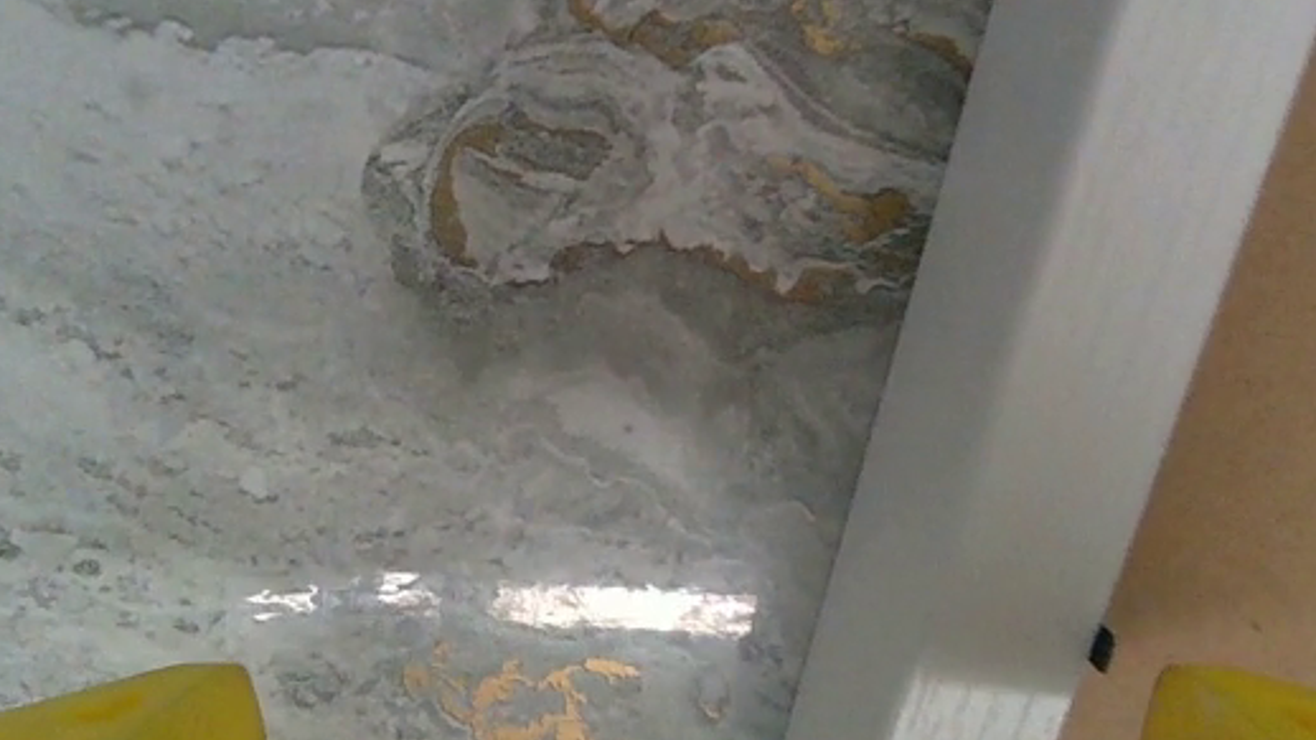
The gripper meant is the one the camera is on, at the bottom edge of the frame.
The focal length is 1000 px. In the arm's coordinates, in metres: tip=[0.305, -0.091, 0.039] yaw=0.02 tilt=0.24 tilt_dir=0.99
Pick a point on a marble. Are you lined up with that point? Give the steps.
Marble: pixel (407, 143)
Where the gripper would land: (672, 589)
Error right in the picture ~ -0.026 m
Error up in the picture ~ 0.052 m
Picture right, in the arm's axes = (cos(yaw), sin(yaw)) = (cos(0.02), sin(0.02)) = (1.000, 0.020)
Picture up, in the arm's axes = (-sin(yaw), cos(yaw)) = (-0.020, 1.000)
Move = error right * picture right + error up * picture up = -0.026 * (1.000, 0.020) + 0.052 * (-0.020, 1.000) = (-0.027, 0.051) m
New position = tip + move = (0.305, -0.091) + (-0.027, 0.051) = (0.278, -0.040) m
Distance to move = sqrt((-0.027)**2 + 0.051**2) = 0.058 m
Lined up (within 0.02 m)? 0.058 >= 0.02, so no
